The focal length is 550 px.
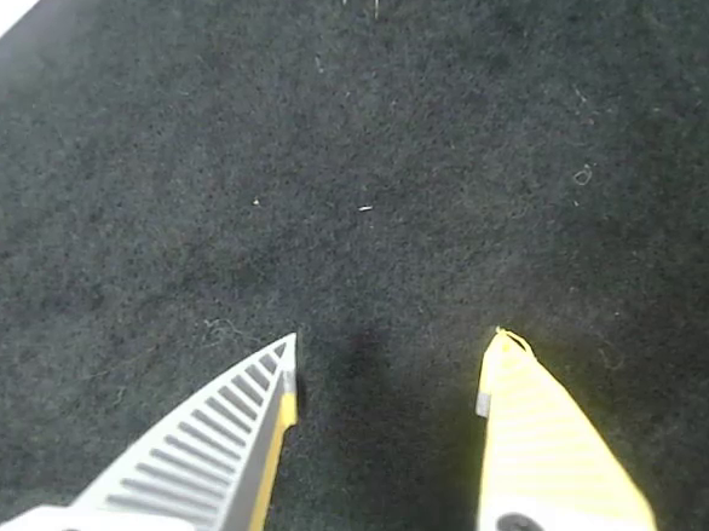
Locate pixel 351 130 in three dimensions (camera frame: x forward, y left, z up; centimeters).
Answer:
(14.0, 0.1, 3.4)

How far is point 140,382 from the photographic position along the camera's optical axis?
14.0 cm

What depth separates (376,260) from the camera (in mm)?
140

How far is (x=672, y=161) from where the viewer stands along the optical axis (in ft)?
0.46

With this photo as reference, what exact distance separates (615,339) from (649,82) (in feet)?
0.21

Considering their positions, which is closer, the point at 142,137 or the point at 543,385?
the point at 543,385

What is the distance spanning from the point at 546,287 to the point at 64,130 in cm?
12.9

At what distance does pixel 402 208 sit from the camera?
0.14 m

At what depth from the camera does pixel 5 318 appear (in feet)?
0.46

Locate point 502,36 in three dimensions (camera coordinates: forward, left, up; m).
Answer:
(0.140, -0.037, 0.057)

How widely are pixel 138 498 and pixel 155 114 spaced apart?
9.5 cm

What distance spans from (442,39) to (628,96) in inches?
1.90

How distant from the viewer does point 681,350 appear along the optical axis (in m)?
0.14

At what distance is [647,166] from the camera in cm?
14.1

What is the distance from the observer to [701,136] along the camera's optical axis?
0.14 m

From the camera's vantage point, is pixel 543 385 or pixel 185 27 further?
pixel 185 27

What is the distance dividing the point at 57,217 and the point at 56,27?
0.158 ft

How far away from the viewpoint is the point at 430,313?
5.54 inches

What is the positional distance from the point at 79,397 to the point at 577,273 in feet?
0.43

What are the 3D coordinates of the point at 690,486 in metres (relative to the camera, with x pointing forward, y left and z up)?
(0.144, -0.085, -0.056)
